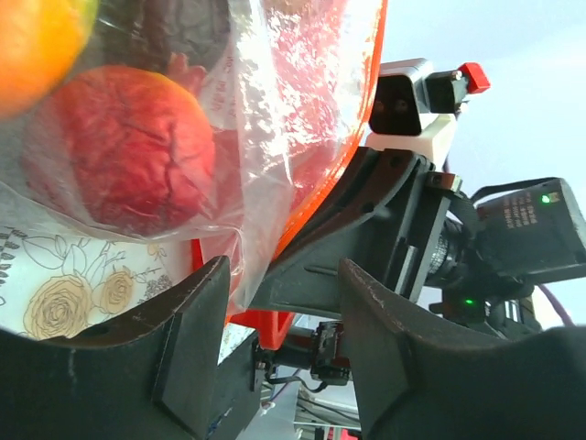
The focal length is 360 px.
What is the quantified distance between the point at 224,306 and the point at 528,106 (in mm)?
822

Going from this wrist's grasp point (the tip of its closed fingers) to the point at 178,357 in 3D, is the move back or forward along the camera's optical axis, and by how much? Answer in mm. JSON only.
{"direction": "back", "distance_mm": 68}

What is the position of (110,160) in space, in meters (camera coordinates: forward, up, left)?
(0.119, 0.021, 0.059)

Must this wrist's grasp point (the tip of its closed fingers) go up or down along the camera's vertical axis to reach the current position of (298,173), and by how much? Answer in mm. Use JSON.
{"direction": "up", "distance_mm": 39}

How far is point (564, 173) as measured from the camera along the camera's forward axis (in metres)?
0.708

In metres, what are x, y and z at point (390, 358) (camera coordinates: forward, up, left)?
(0.073, -0.028, -0.021)

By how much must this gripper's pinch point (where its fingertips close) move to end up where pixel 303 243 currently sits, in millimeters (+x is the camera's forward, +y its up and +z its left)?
(35, 8, -10)

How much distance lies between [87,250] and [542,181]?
0.288m

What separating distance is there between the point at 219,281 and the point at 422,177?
13.7cm

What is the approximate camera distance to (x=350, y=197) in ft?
0.690

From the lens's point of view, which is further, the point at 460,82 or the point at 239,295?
the point at 460,82

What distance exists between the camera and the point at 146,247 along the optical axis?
9.70 inches

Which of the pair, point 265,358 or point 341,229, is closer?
point 341,229

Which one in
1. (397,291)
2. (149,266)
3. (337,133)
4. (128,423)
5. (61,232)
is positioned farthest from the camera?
(149,266)

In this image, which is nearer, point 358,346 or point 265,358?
point 358,346

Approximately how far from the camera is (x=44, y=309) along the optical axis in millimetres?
174

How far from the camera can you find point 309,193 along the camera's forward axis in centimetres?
16.4

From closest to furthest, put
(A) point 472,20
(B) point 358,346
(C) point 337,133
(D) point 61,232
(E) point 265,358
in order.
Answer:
(B) point 358,346 < (C) point 337,133 < (D) point 61,232 < (E) point 265,358 < (A) point 472,20

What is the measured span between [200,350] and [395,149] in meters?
0.158

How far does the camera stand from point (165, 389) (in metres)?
0.072

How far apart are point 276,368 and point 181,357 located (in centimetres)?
53.8

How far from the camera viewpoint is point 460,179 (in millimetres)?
200

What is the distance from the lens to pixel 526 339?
0.124ft

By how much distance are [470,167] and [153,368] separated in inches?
32.05

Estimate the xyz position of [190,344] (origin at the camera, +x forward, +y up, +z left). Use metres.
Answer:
(0.092, -0.031, 0.024)

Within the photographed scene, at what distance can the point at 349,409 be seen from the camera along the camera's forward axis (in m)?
0.814

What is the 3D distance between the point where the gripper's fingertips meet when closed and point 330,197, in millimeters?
75
